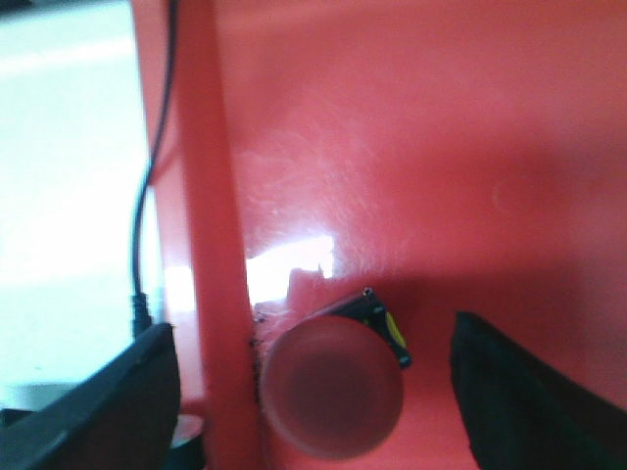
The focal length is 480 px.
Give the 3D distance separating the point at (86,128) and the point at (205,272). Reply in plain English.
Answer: The point at (86,128) and the point at (205,272) sit about 9.1 cm from each other.
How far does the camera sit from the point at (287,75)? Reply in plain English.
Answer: Relative to the camera, the point at (287,75) sits at a depth of 20.3 cm.
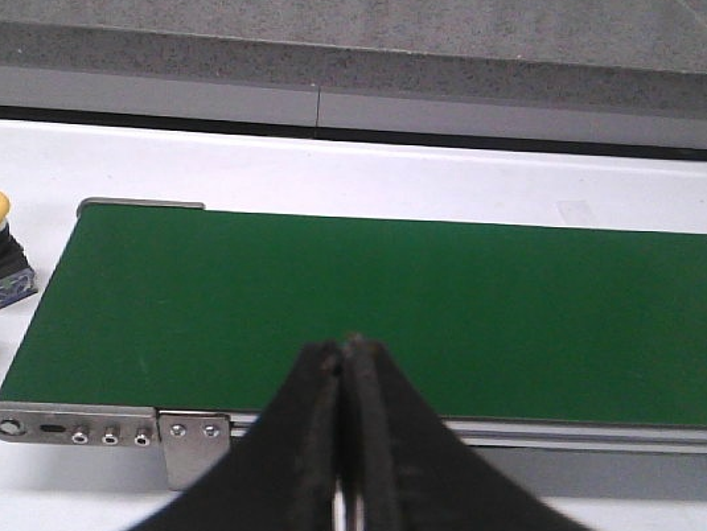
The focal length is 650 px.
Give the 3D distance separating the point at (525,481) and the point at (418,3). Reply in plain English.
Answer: The point at (525,481) and the point at (418,3) sit about 45.1 cm from each other.
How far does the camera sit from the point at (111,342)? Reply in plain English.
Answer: Relative to the camera, the point at (111,342) sits at a depth of 33.4 cm.
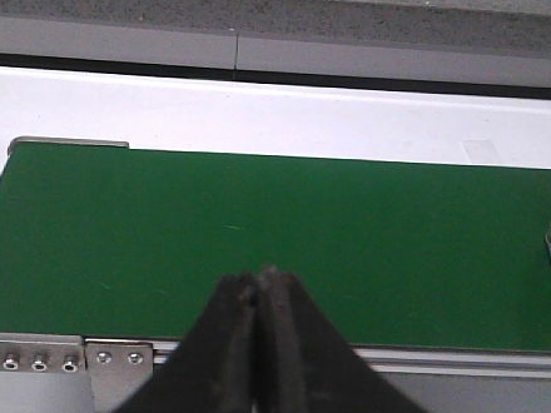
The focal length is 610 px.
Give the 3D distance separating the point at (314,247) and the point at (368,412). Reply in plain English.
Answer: The point at (314,247) and the point at (368,412) sit about 29.6 cm from each other.
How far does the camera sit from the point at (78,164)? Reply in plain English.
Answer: Relative to the camera, the point at (78,164) sits at a depth of 39.6 cm.
